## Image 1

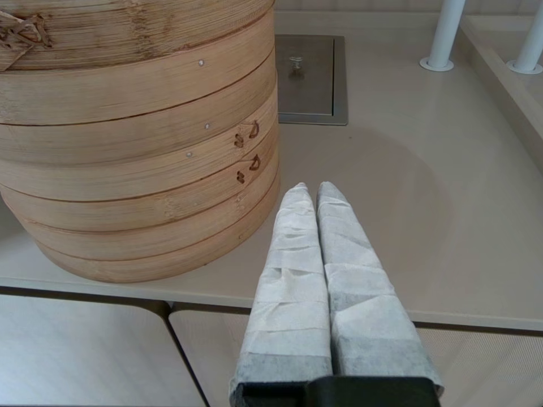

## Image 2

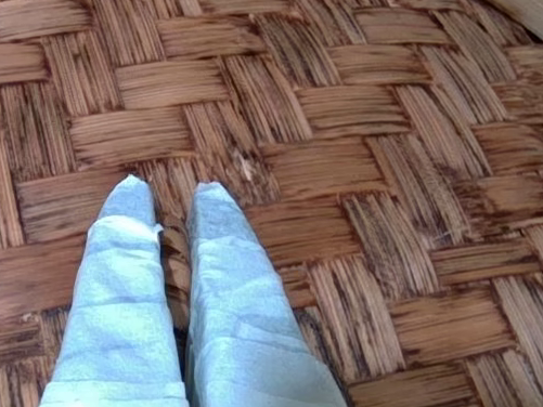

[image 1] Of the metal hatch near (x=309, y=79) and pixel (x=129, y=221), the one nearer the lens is pixel (x=129, y=221).
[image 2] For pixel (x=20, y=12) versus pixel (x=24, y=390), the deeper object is pixel (x=20, y=12).
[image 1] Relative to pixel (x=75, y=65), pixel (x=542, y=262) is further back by 0.073 metres.
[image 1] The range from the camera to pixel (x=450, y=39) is 0.456 metres.
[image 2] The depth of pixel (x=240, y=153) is 0.156 metres.
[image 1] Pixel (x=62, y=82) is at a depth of 0.189 metres.
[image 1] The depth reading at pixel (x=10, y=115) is 0.211 metres.
